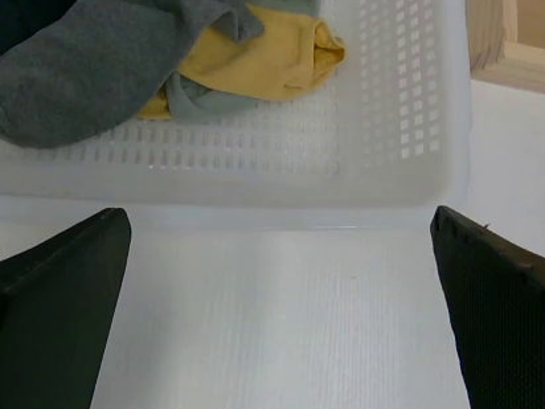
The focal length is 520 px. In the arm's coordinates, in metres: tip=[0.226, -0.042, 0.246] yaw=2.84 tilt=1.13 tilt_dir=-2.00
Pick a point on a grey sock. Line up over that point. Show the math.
Grey sock: pixel (83, 74)
Going straight down, the gripper lands at: (192, 258)
Error right in the picture: about -0.081 m
Error up in the picture: about 0.119 m
Picture right, in the arm's axes = (cos(yaw), sin(yaw)) = (cos(2.84), sin(2.84)) = (-0.955, 0.297)
Picture up, in the arm's axes = (-sin(yaw), cos(yaw)) = (-0.297, -0.955)
Move = error right * picture right + error up * picture up = -0.081 * (-0.955, 0.297) + 0.119 * (-0.297, -0.955) = (0.042, -0.138) m
New position = tip + move = (0.226, -0.042) + (0.042, -0.138) = (0.268, -0.180) m
Length of the move = sqrt(0.042^2 + (-0.138)^2) = 0.144 m
Lined up before the move (within 0.02 m)? 0.144 >= 0.02, so no
